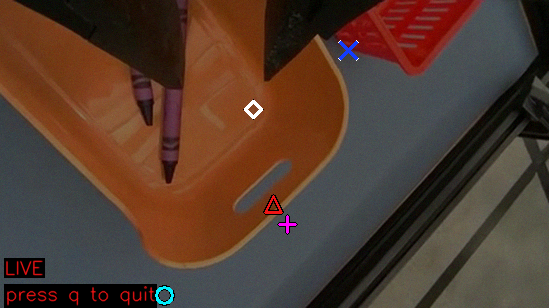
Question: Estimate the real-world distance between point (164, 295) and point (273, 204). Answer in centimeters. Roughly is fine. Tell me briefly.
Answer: Roughly 9 cm.

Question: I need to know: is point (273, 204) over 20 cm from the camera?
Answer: no

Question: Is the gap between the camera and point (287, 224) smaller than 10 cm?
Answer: no

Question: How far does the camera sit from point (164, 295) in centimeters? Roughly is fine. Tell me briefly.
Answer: Depth: 21 cm.

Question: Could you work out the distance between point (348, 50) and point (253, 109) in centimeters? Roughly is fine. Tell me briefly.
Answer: I get 7 cm.

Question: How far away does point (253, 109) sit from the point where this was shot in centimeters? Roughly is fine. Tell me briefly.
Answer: Looks like 21 cm.

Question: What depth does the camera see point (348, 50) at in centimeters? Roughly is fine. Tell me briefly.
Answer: The depth is 23 cm.

